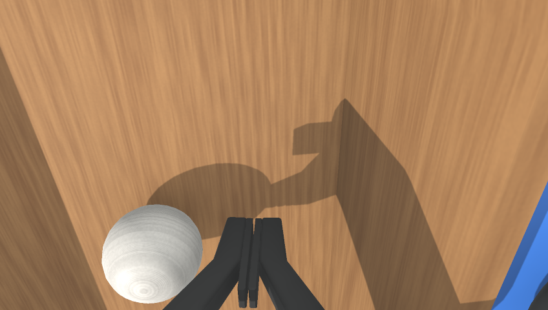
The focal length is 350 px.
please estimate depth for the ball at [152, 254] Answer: Close to 4.5 in.
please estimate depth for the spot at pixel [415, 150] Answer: Close to 2.9 in.
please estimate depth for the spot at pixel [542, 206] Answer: Close to 6.5 in.
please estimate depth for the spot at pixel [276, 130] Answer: Close to 5.1 in.
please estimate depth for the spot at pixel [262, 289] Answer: Close to 6.8 in.
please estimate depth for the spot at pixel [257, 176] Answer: Close to 5.5 in.
